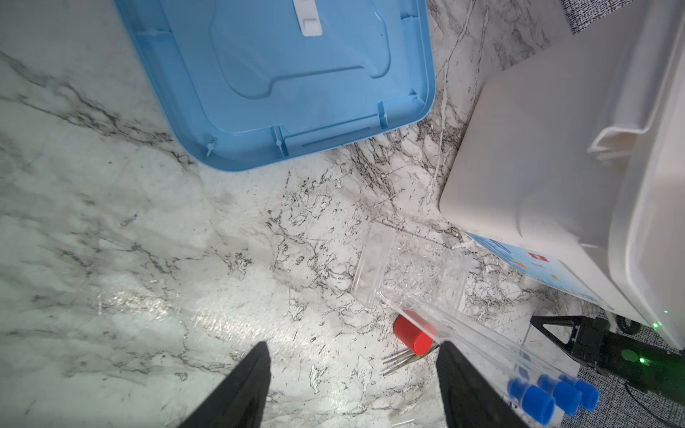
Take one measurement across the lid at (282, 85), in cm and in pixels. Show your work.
Actual span ~ 24.5 cm
Edges: (152, 85), (435, 85)
Span in the image = 435 - 152 = 283 px
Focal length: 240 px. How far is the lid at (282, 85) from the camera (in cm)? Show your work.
Depth = focal length * actual span / span in the image = 240 * 24.5 / 283 = 20.8 cm
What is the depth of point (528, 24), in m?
0.344
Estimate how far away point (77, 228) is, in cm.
15.3
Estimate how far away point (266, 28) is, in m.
0.183
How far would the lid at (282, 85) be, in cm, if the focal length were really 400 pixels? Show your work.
Depth = focal length * actual span / span in the image = 400 * 24.5 / 283 = 34.6 cm
